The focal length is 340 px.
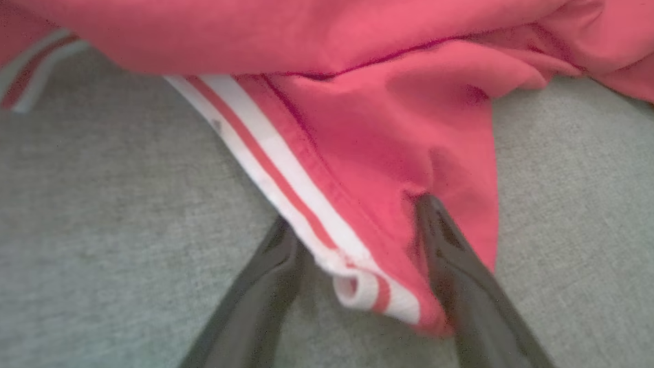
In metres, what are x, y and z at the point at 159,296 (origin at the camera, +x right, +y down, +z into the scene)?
(-0.038, 0.026, 0.081)

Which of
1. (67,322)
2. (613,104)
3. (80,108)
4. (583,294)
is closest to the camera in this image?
(67,322)

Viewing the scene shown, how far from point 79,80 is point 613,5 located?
25.9 cm

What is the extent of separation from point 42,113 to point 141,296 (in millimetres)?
57

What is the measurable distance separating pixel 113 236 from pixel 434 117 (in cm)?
10.4

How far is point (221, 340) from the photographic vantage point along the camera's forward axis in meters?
0.065

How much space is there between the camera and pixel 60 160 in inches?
3.50

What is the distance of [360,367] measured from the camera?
0.283ft

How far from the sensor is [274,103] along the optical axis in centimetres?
10.1

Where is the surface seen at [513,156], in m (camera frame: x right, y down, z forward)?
(0.082, -0.012, 0.139)

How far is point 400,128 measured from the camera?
105mm

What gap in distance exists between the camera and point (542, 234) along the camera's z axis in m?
0.124

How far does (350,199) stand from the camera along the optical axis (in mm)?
101

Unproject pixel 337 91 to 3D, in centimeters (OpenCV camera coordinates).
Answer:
(0.3, -2.7, 9.9)

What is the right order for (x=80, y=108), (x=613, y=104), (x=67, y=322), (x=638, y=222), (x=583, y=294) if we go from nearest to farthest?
(x=67, y=322)
(x=80, y=108)
(x=583, y=294)
(x=638, y=222)
(x=613, y=104)

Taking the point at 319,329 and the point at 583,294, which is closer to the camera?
the point at 319,329

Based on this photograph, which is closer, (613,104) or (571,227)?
(571,227)

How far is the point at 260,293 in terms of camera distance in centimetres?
7.4

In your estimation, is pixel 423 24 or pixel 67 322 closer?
pixel 67 322

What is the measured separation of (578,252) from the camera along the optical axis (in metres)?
0.126

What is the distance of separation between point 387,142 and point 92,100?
0.085 m

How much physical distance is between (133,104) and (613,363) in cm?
18.4

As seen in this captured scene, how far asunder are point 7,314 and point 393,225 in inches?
3.56
